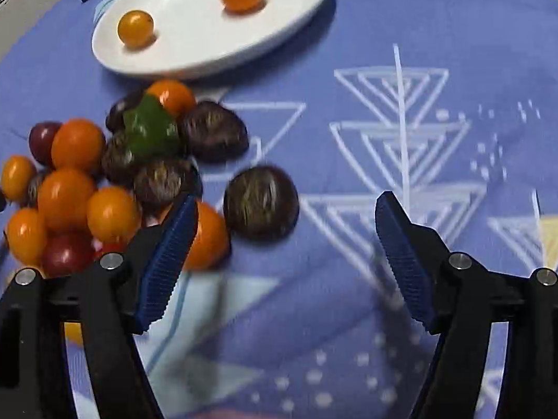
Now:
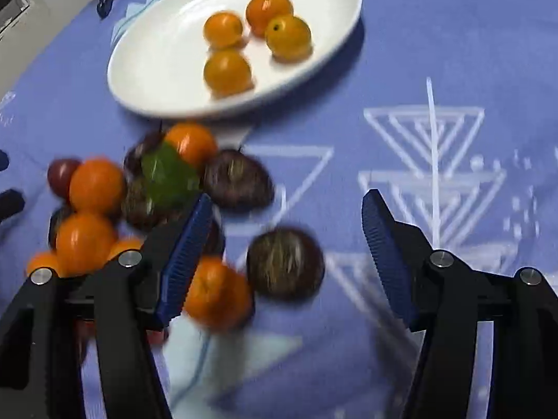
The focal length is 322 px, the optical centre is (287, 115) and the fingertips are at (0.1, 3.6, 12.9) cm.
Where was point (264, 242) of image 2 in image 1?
[240, 180]
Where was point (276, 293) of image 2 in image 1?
[252, 229]
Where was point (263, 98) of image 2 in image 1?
[240, 59]
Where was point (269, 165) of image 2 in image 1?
[245, 117]
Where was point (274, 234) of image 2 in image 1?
[249, 172]
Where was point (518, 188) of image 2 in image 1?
[483, 135]
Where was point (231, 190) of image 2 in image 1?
[208, 138]
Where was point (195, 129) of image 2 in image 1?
[174, 86]
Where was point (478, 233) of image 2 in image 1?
[446, 174]
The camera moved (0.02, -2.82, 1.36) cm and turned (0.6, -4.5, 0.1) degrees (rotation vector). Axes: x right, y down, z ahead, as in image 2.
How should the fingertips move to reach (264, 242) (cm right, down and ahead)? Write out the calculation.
Match in image 1: (240, 180)
Lens distortion: too large to triangulate
Depth by eye ~ 15.4 cm
Right of the camera ~ -1.2 cm
Down from the camera ~ 6.5 cm
From the fingertips = (right, down, depth) - fingertips = (-1.2, 6.5, 15.4) - (0.1, 3.6, 12.9) = (-1.3, 2.9, 2.5) cm
Is that point where the fingertips would close? no
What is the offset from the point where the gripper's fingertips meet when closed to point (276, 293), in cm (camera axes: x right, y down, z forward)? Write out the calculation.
Match in image 1: (252, 229)
Lens distortion: too large to triangulate
Depth by eye ~ 13.7 cm
Right of the camera ~ -0.5 cm
Down from the camera ~ 8.5 cm
From the fingertips = (right, down, depth) - fingertips = (-0.5, 8.5, 13.7) - (0.1, 3.6, 12.9) = (-0.6, 4.9, 0.8) cm
Is that point where the fingertips would close? no
